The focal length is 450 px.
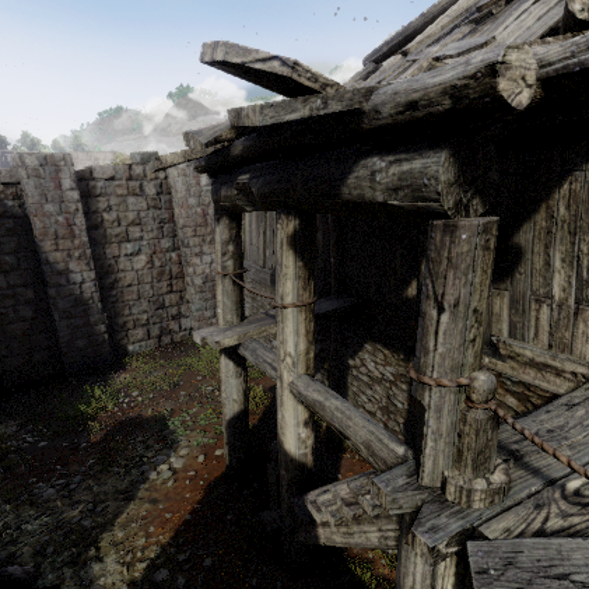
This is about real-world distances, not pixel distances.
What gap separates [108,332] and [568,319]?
13.3 metres

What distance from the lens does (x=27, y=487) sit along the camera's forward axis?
26.5 feet

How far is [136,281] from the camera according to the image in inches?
583

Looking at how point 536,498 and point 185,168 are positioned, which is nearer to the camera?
point 536,498

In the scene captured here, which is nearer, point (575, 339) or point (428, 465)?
point (428, 465)

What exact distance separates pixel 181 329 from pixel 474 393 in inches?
561

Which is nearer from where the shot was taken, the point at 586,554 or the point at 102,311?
the point at 586,554

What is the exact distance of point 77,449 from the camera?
9246 mm

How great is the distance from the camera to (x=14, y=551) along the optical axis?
258 inches

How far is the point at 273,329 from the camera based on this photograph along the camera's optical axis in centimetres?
657

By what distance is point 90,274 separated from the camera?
13.5m

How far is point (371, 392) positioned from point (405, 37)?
9.61 m

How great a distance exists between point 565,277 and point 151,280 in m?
13.1

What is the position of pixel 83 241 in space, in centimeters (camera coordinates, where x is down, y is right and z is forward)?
(-157, -611, 1324)

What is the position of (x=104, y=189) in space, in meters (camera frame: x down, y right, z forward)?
(-3.21, -5.74, 13.78)

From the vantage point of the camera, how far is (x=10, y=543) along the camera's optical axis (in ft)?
22.1

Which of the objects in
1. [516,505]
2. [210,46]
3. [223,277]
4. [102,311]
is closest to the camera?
[516,505]

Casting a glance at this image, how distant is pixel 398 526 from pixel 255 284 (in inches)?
346

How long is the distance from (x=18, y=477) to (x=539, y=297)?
910cm

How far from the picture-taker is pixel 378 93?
9.72ft

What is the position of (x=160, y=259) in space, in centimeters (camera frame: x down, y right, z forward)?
(-120, -448, 1521)

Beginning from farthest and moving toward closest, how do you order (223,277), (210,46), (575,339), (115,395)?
1. (115,395)
2. (223,277)
3. (575,339)
4. (210,46)

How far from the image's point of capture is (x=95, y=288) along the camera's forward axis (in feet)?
44.8
